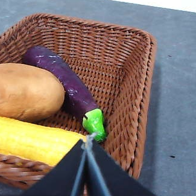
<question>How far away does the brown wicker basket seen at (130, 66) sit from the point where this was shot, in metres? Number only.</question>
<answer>0.370</answer>
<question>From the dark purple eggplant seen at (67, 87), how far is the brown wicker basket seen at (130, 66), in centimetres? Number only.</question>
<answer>11.3</answer>
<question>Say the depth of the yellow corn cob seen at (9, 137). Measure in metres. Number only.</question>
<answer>0.222</answer>
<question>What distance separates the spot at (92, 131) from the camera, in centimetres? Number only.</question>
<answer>27.3</answer>
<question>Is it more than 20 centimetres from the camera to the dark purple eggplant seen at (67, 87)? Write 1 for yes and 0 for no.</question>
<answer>1</answer>
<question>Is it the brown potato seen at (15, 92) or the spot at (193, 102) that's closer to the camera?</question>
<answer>brown potato seen at (15, 92)</answer>
